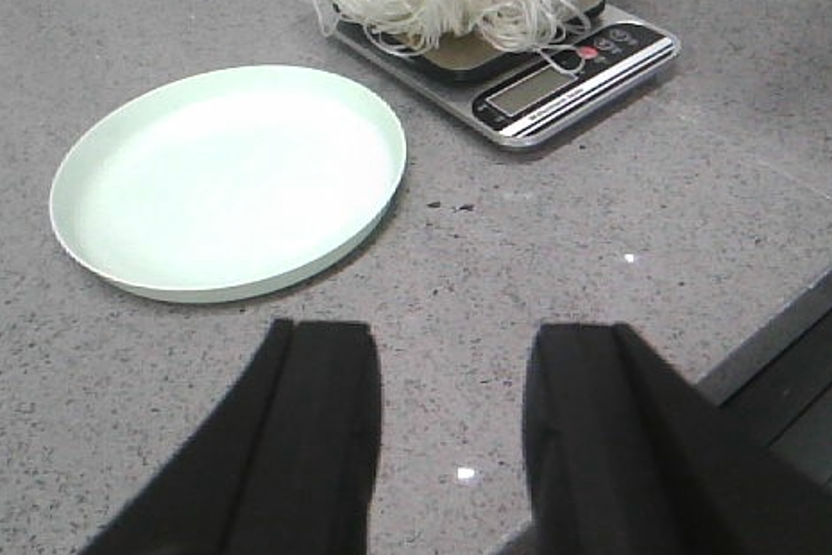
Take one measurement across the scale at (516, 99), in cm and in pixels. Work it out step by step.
Actual span ≈ 16.3 cm
Edge pixels: (413, 89), (679, 45)
Apparent span = √((679 − 413)² + (89 − 45)²) = 270 px
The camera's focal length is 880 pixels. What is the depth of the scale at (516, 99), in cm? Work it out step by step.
Distance = focal length × actual span ÷ apparent span = 880 × 16.3 ÷ 270 = 53.1 cm
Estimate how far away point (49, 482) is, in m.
0.35
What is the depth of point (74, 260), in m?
0.44
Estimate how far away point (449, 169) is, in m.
0.48
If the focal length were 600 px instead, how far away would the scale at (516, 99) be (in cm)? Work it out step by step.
Distance = focal length × actual span ÷ apparent span = 600 × 16.3 ÷ 270 = 36.2 cm
